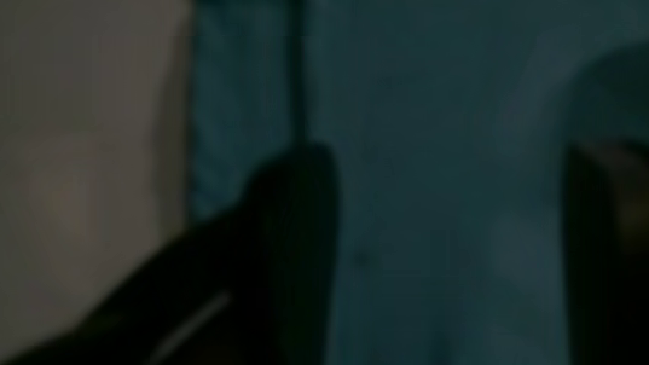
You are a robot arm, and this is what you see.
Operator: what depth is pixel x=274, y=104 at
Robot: 0.202 m
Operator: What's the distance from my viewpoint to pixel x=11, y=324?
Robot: 0.214 m
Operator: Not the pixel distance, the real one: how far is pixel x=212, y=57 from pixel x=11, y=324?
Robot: 0.098 m
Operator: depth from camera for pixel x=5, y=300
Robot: 0.214 m
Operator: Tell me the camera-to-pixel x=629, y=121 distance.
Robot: 0.184 m
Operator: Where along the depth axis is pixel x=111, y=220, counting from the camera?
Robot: 0.209 m
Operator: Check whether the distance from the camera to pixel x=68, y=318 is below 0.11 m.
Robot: no
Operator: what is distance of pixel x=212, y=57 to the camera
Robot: 0.206 m
